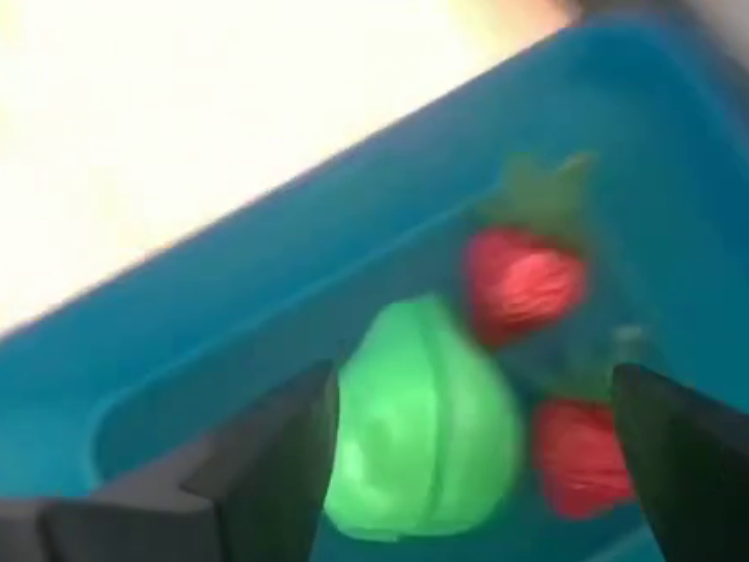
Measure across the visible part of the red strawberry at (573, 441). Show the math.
Physical size ≈ 3.0 cm
Opposite edges: (561, 398), (595, 514)
Size in the image = √((595 - 561)² + (514 - 398)²) = 121 px
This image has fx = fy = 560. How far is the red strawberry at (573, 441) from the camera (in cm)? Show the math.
Depth = focal length · physical size / size in the image = 560 · 3.0 / 121 = 13.9 cm
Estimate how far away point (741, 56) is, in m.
0.166
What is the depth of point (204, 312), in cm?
15.0
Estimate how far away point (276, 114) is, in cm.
17.8
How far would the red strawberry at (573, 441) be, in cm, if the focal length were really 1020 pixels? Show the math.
Depth = focal length · physical size / size in the image = 1020 · 3.0 / 121 = 25.3 cm
